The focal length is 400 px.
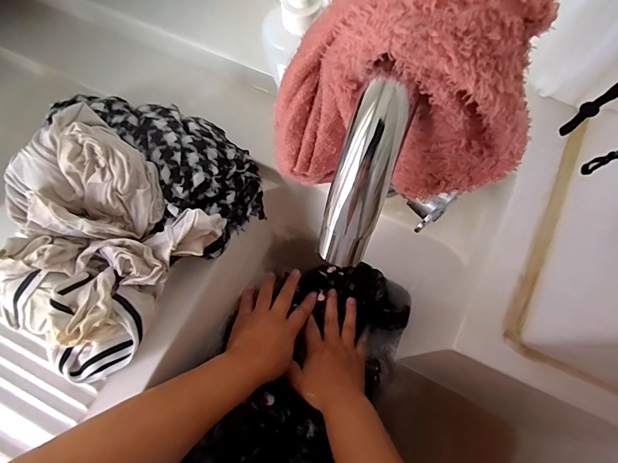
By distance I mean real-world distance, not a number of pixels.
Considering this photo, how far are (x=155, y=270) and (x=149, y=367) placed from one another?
12.1cm

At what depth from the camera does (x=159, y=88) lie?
1.709 feet

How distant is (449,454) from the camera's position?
1.718ft

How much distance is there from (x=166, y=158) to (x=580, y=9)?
0.384m

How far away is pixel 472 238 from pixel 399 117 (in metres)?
0.322

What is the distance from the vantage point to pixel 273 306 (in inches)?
20.78

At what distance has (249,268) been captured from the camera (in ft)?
1.797

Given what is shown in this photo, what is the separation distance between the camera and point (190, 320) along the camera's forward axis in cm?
44.3

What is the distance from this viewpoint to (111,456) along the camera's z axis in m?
0.323

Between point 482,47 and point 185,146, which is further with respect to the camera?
point 185,146

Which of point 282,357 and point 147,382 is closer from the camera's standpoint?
point 147,382

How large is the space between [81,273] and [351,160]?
12.86 inches

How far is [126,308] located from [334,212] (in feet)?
0.987

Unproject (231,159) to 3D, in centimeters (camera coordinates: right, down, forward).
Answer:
(-8.2, -7.6, 42.7)

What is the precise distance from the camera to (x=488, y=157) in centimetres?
17.2

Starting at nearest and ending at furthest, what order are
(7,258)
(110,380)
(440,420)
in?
(7,258)
(110,380)
(440,420)

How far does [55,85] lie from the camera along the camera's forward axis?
0.518 metres

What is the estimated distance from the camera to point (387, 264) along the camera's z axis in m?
0.552

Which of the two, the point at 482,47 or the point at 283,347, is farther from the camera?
the point at 283,347

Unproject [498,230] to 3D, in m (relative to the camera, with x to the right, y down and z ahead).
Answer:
(0.186, -0.001, 0.394)

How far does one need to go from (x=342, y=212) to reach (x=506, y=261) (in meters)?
0.277

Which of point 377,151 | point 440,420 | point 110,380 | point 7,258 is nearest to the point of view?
point 377,151

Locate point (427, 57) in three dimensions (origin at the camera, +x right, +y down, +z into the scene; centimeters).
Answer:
(3.7, -5.5, 12.7)
